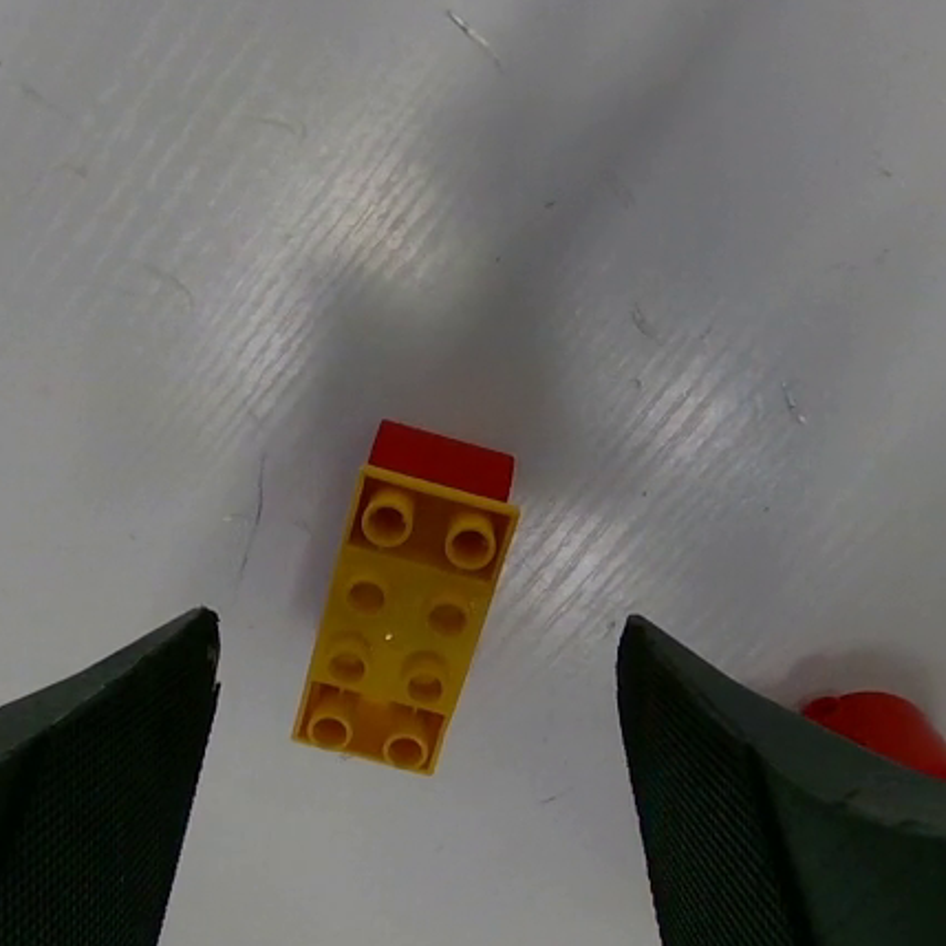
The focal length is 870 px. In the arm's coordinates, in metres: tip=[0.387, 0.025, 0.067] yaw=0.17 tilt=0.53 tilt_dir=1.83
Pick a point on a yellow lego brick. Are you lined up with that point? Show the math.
Yellow lego brick: at (424, 543)
Where the gripper would land: (426, 581)
Error right in the image ≈ 0.000 m
Error up in the image ≈ 0.006 m
Image right, in the arm's axes = (cos(yaw), sin(yaw)) = (cos(0.17), sin(0.17)) = (0.986, 0.169)
Image up, in the arm's axes = (-sin(yaw), cos(yaw)) = (-0.169, 0.986)
Move = error right × image right + error up × image up = 0.000 × (0.986, 0.169) + 0.006 × (-0.169, 0.986) = (-0.001, 0.006) m
New position = tip + move = (0.387, 0.025) + (-0.001, 0.006) = (0.386, 0.031) m
Length of the move = √((-0.001)² + 0.006²) = 0.006 m
Lined up (within 0.02 m)? 0.006 < 0.02, so yes
